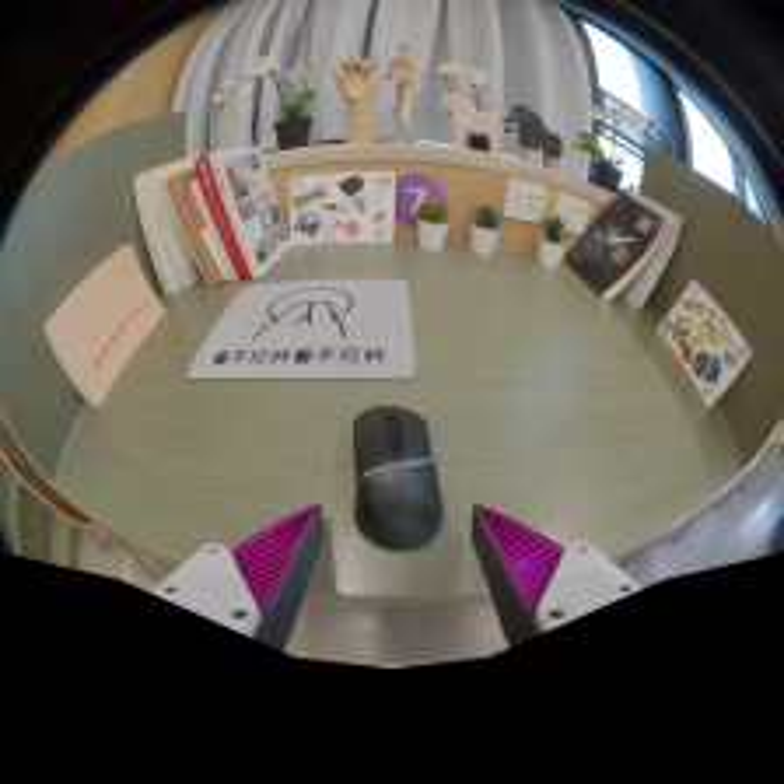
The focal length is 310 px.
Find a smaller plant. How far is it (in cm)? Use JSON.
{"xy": [484, 215], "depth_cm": 48.8}
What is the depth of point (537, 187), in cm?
45.6
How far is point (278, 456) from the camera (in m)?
0.23
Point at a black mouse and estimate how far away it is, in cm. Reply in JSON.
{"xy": [397, 505], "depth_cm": 17.7}
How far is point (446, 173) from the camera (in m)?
0.46
